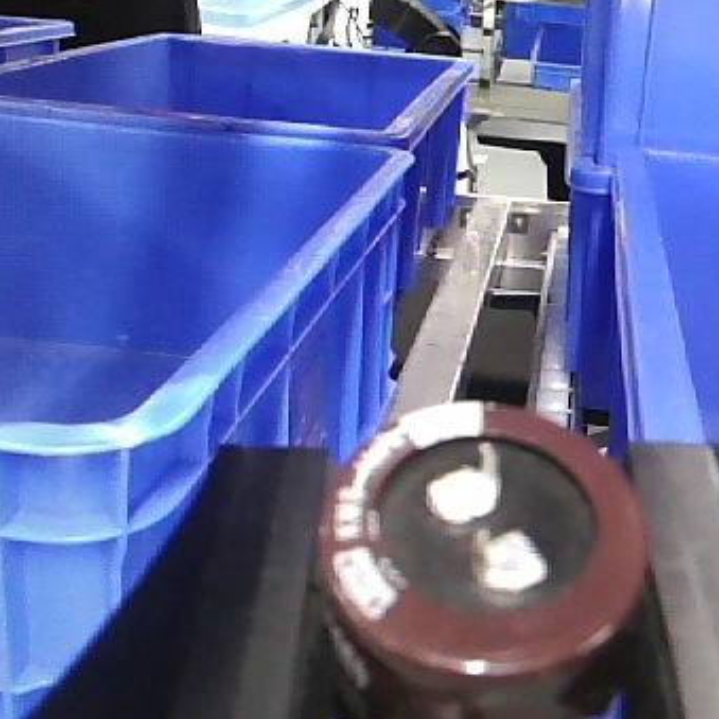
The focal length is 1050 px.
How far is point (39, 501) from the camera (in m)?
0.271
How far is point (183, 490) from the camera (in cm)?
29.8
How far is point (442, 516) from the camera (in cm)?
9.2
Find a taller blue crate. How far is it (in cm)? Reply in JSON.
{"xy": [51, 306], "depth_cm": 69.9}
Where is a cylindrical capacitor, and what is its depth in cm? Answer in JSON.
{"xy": [484, 550], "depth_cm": 9.0}
